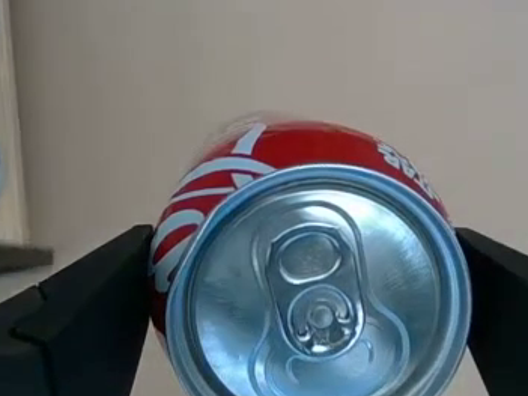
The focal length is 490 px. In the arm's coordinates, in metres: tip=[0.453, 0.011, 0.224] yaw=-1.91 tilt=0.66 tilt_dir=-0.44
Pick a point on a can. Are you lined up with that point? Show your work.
Can: at (313, 303)
Spot straight below the gripper: (302, 251)
Offset right in the picture ≈ -0.002 m
Offset up in the picture ≈ -0.012 m
Picture right, in the arm's axes = (cos(yaw), sin(yaw)) = (cos(-1.91), sin(-1.91)) = (-0.333, -0.943)
Picture up, in the arm's axes = (-sin(yaw), cos(yaw)) = (0.943, -0.333)
Move = offset right × picture right + offset up × picture up = -0.002 × (-0.333, -0.943) + (-0.012) × (0.943, -0.333) = (-0.011, 0.006) m
Target = tip + move = (0.453, 0.011) + (-0.011, 0.006) = (0.442, 0.017) m
Distance to move = √((-0.011)² + 0.006²) = 0.013 m
Lined up (within 0.02 m)? 0.013 < 0.02, so yes
